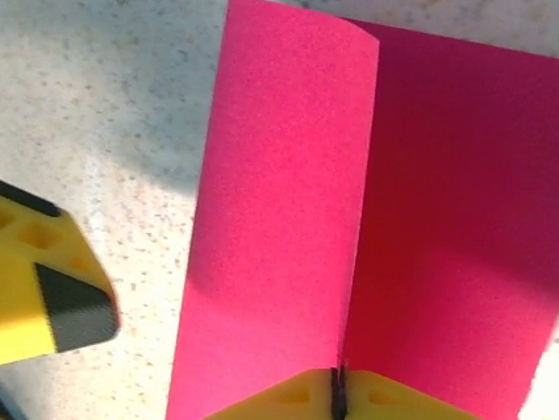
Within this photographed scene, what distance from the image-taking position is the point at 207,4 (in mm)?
176

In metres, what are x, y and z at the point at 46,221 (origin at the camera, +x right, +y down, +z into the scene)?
(-0.066, 0.003, 0.153)

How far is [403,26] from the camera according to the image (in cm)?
12.0

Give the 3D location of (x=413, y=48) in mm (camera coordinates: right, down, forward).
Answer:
(31, -38, 117)

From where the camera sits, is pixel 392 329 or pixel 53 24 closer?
pixel 392 329

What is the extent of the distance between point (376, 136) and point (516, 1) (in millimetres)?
42

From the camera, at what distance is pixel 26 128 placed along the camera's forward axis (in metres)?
0.330

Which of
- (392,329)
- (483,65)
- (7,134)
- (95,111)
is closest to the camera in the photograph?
(483,65)

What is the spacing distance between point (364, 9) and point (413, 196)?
0.161 ft

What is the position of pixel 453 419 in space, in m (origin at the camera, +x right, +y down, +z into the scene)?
(0.024, 0.029, 0.069)

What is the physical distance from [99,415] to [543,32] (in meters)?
0.314

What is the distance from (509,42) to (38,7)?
265mm

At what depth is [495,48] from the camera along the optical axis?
0.103 m

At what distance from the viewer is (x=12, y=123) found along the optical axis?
1.149ft

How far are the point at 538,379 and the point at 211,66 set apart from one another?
138 millimetres

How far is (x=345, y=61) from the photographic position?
116 millimetres

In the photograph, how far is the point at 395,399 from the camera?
0.076m

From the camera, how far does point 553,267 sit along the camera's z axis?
10.1cm

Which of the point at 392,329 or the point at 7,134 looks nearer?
the point at 392,329

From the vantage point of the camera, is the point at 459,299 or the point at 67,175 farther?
the point at 67,175

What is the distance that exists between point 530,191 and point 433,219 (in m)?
0.023

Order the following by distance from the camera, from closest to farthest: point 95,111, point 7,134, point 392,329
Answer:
1. point 392,329
2. point 95,111
3. point 7,134

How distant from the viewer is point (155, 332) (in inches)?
9.57
